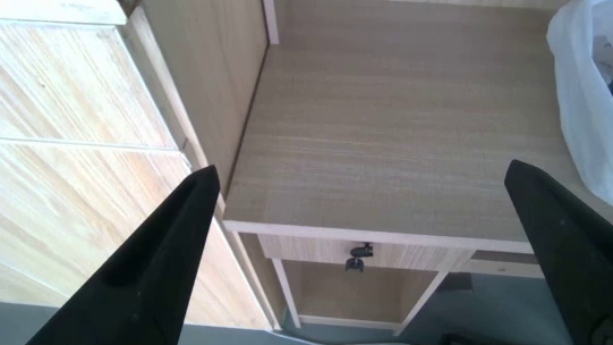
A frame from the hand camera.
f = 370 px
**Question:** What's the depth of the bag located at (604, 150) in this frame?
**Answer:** around 38.6 centimetres

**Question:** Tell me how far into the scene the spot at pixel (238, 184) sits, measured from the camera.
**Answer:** around 46.2 centimetres

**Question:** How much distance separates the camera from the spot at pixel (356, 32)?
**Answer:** around 63.4 centimetres

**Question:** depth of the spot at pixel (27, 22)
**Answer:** around 25.5 centimetres

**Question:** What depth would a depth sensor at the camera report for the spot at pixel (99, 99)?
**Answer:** around 30.8 centimetres

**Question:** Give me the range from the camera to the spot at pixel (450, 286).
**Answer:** around 107.8 centimetres

